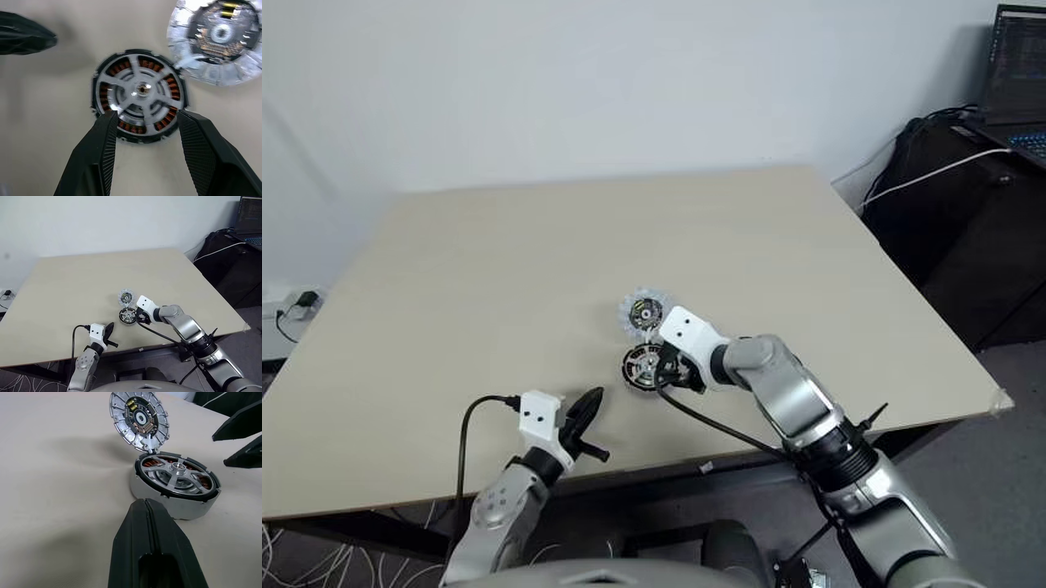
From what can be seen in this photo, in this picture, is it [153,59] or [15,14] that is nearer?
[15,14]

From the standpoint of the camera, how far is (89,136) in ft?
0.239

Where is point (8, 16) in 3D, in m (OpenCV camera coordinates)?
(-0.088, -0.061, 0.117)

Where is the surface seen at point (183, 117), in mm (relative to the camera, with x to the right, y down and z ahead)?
(32, 11, 92)

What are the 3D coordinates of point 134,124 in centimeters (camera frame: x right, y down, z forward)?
(0.5, 2.3, 14.5)

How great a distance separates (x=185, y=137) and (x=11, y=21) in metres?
0.143

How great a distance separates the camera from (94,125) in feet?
0.268

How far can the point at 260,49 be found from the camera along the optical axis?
13.1 centimetres

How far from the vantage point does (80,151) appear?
6.6cm

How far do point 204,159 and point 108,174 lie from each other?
0.041m

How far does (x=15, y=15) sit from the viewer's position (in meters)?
0.120

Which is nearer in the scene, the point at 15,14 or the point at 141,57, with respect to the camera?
the point at 15,14

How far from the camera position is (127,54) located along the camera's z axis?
0.528 ft

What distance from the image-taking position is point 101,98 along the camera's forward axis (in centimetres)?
14.7

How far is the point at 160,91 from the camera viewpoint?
6.24 inches

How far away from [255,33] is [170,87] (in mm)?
81

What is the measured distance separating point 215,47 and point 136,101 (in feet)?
0.287

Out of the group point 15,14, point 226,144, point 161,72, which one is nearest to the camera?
point 226,144

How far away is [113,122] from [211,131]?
1.90 inches

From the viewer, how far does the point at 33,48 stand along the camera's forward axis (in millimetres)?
129

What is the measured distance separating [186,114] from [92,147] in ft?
0.183

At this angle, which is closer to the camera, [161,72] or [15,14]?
[15,14]

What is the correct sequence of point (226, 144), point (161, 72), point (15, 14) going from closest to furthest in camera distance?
point (226, 144) → point (15, 14) → point (161, 72)
